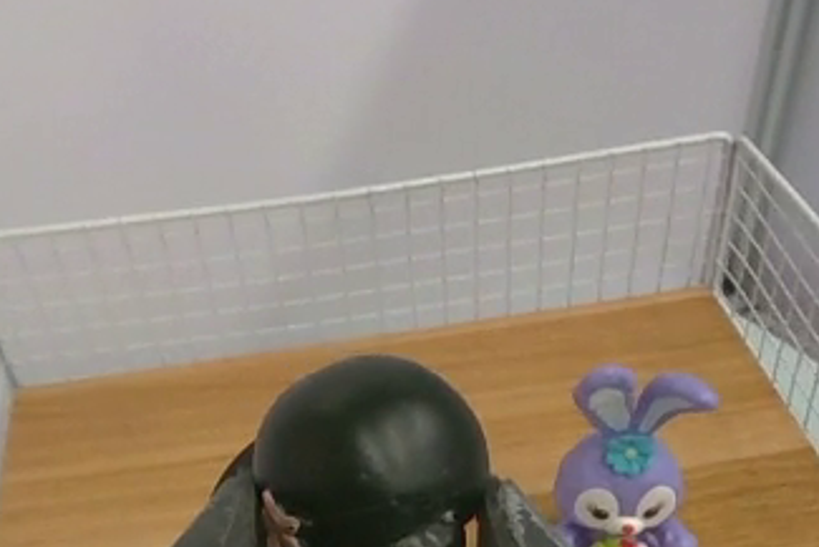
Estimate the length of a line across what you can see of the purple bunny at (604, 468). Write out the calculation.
Physical size ≈ 3.3 cm
Edges: (563, 463), (680, 480)
Apparent size = sqrt((680 - 563)^2 + (480 - 463)^2) = 118 px
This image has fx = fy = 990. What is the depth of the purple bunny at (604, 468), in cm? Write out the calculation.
Distance = focal length * physical size / apparent size = 990 * 3.3 / 118 = 27.7 cm
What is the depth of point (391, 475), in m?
0.13
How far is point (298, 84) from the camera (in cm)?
60.2
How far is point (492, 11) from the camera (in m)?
0.67
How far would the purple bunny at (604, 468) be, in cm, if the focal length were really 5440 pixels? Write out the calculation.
Distance = focal length * physical size / apparent size = 5440 * 3.3 / 118 = 152.1 cm
